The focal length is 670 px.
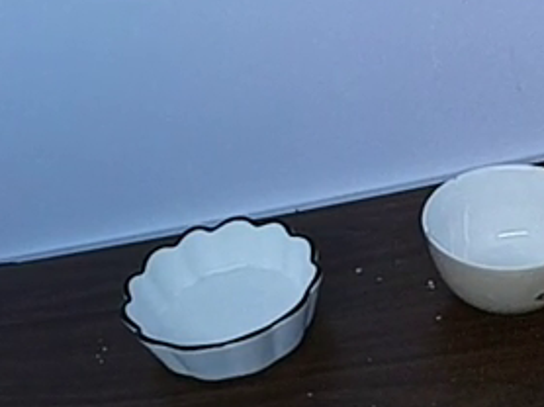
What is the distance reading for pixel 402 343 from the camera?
1.403 feet

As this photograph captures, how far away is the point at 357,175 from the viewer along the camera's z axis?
612 millimetres

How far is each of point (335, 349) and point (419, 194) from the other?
0.19m

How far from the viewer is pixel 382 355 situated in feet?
1.39

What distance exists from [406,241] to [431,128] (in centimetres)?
12.5

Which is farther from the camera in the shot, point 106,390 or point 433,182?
point 433,182

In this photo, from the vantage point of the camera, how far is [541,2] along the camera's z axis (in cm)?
53.4

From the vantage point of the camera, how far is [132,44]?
1.784ft

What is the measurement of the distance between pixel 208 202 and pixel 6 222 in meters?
0.21

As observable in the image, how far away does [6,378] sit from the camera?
0.47m

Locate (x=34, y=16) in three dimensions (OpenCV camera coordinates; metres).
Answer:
(-0.201, -0.161, 0.528)

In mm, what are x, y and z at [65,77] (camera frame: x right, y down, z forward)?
(-180, -111, 556)

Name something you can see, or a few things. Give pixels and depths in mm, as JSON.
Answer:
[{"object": "scalloped white bowl", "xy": [222, 290], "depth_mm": 499}, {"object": "cream bowl", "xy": [507, 233], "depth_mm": 447}]

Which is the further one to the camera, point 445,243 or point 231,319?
point 231,319

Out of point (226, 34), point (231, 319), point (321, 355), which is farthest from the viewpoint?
point (226, 34)

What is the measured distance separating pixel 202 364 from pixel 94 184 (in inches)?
10.32

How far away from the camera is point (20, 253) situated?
2.123 ft

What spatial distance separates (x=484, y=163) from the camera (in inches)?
23.93
